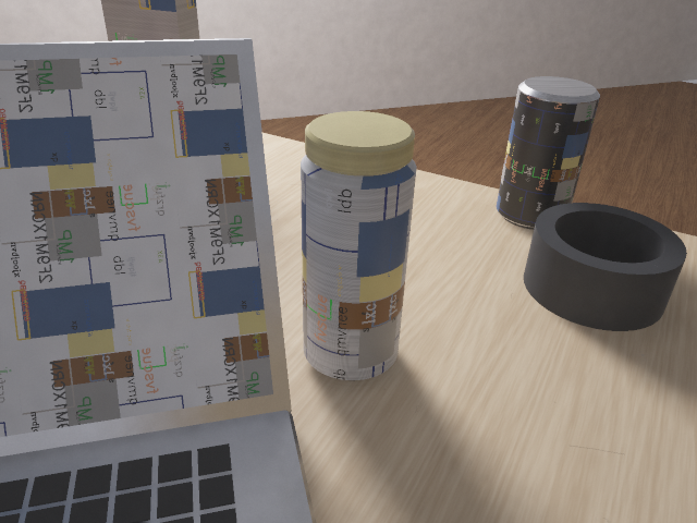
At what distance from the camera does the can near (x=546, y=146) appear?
48.4 cm.

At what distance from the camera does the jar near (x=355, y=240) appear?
29.9 cm.

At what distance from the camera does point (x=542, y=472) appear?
30.7 cm.

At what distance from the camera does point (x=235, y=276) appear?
31.6 cm.

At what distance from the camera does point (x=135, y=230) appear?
30.4 cm.

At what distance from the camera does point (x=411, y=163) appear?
30.4 cm.

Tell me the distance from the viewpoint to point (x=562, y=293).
41.2 cm.

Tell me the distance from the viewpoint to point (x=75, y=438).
29.9 cm.

